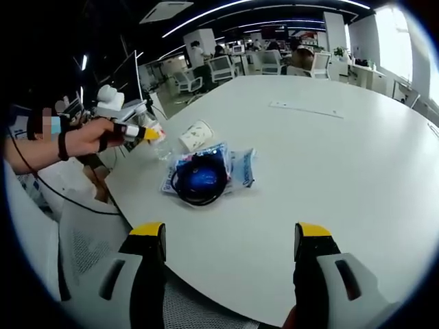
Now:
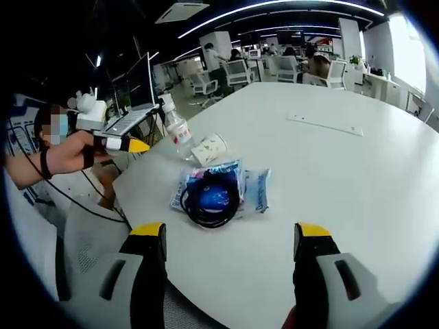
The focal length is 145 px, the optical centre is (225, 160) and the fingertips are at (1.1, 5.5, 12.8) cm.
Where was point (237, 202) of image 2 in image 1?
[225, 180]
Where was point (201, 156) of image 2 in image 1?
[188, 142]
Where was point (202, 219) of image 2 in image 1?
[192, 198]
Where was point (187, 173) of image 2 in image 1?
[176, 158]
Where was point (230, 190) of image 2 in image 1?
[217, 170]
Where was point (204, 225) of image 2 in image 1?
[193, 203]
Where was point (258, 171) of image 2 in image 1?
[243, 151]
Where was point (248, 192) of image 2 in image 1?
[235, 170]
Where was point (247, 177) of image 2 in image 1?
[233, 158]
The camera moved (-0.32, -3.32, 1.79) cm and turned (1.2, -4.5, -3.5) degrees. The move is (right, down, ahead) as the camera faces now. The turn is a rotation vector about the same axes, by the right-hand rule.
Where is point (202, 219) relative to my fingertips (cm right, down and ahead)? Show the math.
In image 1: (192, 198)
Lens distortion: too large to triangulate
Depth by eye ~ 24.2 cm
Right of the camera ~ -4.1 cm
Down from the camera ~ 10.5 cm
From the fingertips = (right, down, depth) - fingertips = (-4.1, 10.5, 24.2) - (1.1, 5.5, 12.8) = (-5.2, 5.0, 11.4) cm
Would the fingertips close on that exact spot? no
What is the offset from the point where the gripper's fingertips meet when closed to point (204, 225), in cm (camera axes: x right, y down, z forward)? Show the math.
In image 1: (193, 203)
Lens distortion: too large to triangulate
Depth by eye ~ 23.6 cm
Right of the camera ~ -3.8 cm
Down from the camera ~ 11.4 cm
From the fingertips = (right, down, depth) - fingertips = (-3.8, 11.4, 23.6) - (1.1, 5.5, 12.8) = (-4.9, 5.9, 10.8) cm
Would the fingertips close on that exact spot? no
